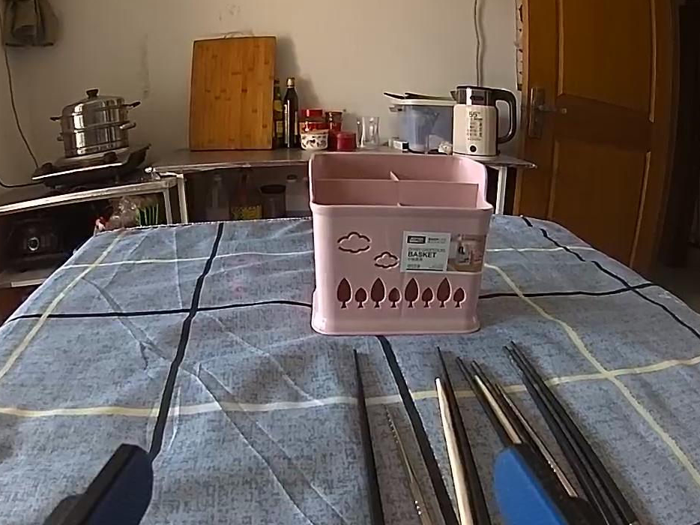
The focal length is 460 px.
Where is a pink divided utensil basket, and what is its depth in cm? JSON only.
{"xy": [398, 248], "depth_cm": 35.7}
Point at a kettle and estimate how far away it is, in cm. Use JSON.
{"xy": [481, 121], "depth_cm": 126.2}
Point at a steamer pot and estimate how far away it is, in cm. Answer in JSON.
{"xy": [96, 124], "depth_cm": 124.8}
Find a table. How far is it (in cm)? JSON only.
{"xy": [177, 480], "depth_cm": 23.4}
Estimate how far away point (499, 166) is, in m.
1.308
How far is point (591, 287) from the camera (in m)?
0.470
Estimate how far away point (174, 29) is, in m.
1.421
